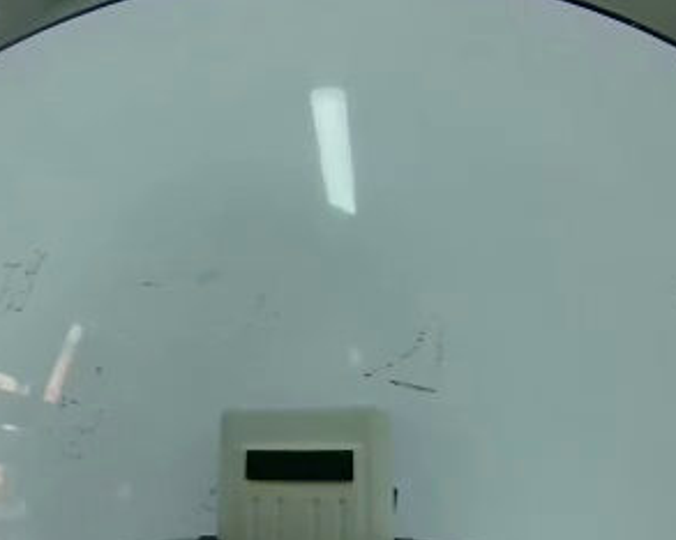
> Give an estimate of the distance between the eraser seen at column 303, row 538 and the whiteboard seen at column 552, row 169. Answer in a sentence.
The estimated distance from the whiteboard seen at column 552, row 169 to the eraser seen at column 303, row 538 is 0.213 m.
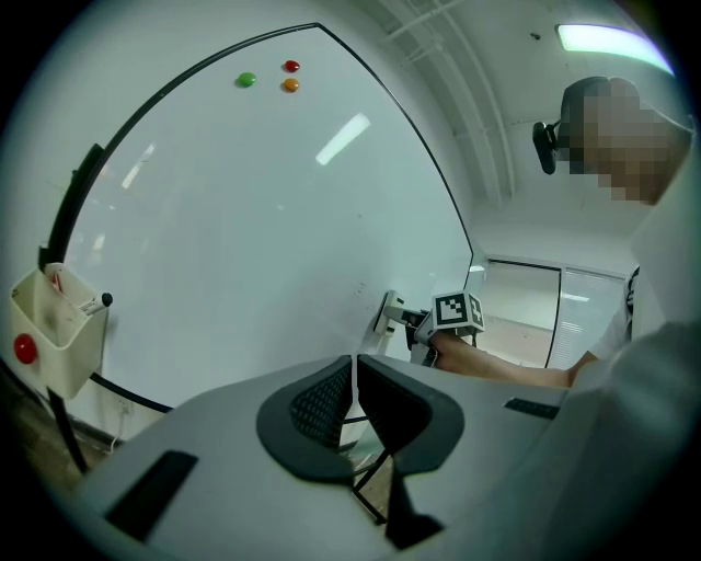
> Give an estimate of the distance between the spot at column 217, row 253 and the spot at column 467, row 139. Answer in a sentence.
The estimated distance from the spot at column 467, row 139 to the spot at column 217, row 253 is 2.605 m.
